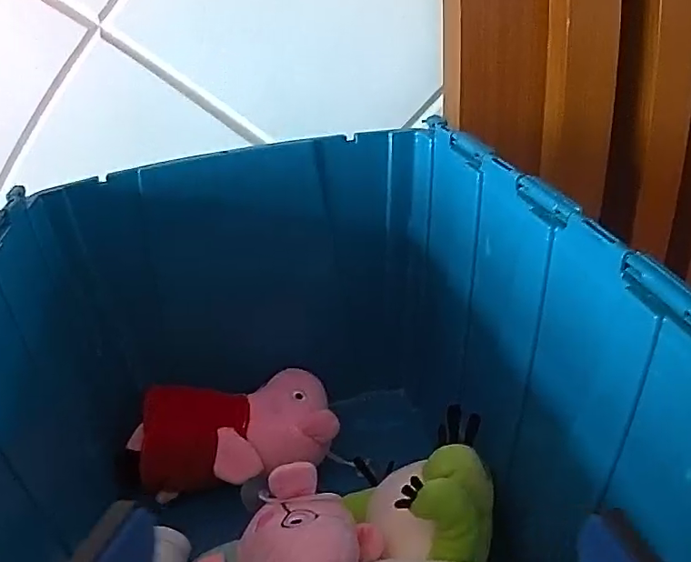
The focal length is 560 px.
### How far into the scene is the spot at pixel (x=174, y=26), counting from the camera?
Along the camera's viewing axis, the spot at pixel (x=174, y=26) is 635 millimeters out.

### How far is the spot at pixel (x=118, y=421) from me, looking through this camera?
Seen from the camera, the spot at pixel (x=118, y=421) lies at a depth of 512 millimeters.

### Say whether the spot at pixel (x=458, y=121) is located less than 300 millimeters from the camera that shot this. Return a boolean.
false

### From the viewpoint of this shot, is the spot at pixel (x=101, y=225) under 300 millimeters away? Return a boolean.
false

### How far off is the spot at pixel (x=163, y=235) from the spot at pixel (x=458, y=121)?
The distance of the spot at pixel (x=458, y=121) from the spot at pixel (x=163, y=235) is about 375 millimeters.

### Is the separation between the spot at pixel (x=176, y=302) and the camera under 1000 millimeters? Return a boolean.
true

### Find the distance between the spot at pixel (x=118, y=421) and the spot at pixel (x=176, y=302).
The distance from the spot at pixel (x=118, y=421) to the spot at pixel (x=176, y=302) is 133 millimeters.

